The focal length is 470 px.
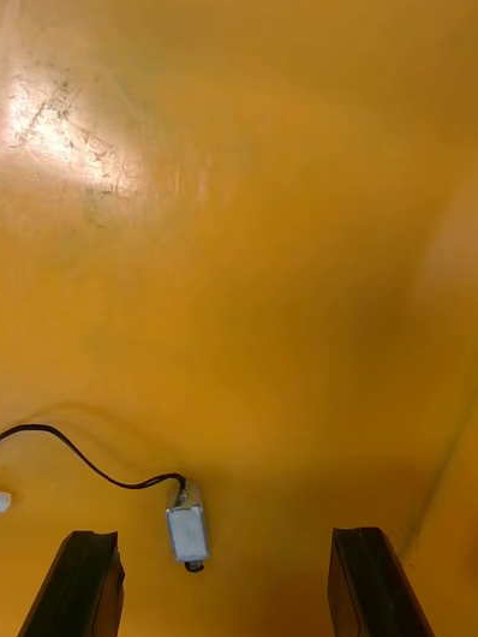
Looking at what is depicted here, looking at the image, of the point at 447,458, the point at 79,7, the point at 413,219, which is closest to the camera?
the point at 79,7

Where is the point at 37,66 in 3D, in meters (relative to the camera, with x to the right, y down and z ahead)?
(-0.049, -0.061, 0.113)

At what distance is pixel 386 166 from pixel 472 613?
0.126m

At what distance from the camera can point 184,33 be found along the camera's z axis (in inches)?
4.51

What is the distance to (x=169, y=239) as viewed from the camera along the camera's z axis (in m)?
0.126

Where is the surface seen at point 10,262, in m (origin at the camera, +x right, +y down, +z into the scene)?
(-0.061, -0.015, 0.123)

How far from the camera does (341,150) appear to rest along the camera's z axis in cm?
12.5

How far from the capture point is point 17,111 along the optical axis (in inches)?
4.52

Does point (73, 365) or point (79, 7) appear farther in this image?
point (73, 365)

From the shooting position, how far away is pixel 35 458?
0.138 m

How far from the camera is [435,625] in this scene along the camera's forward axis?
0.142 metres

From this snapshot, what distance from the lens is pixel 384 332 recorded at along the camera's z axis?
13.9 centimetres

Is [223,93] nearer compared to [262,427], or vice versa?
[223,93]

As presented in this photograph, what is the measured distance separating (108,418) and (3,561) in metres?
0.060

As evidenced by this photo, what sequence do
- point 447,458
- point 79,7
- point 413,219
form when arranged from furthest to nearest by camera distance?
point 447,458 > point 413,219 > point 79,7

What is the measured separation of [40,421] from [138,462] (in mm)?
31

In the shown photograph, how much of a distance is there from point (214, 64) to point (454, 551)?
0.154 metres

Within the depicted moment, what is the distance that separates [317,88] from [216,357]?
3.01 inches

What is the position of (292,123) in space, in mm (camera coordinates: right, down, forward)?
(14, -50, 122)

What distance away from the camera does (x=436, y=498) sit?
0.507 ft

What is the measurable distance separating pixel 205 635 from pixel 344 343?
113mm

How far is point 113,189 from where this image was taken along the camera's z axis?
0.399ft
